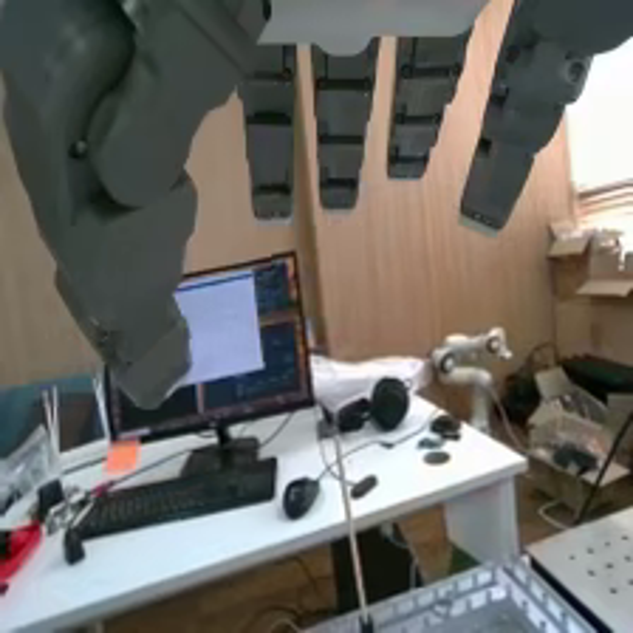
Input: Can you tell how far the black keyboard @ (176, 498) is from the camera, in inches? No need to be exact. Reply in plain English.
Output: From the lens, the black keyboard @ (176, 498) is about 34 in away.
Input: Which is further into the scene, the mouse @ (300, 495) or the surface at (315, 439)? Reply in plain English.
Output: Between the mouse @ (300, 495) and the surface at (315, 439), the one lying at greater depth is the surface at (315, 439).
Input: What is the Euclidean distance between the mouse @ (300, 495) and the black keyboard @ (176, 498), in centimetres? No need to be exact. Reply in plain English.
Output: The estimated distance from the black keyboard @ (176, 498) to the mouse @ (300, 495) is 31 cm.
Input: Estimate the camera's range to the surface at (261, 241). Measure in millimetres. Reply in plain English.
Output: The surface at (261, 241) lies at roughly 2735 mm from the camera.
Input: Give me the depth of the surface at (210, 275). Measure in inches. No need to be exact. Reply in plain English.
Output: The distance between the lens and the surface at (210, 275) is 41 in.
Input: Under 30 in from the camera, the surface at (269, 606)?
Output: no
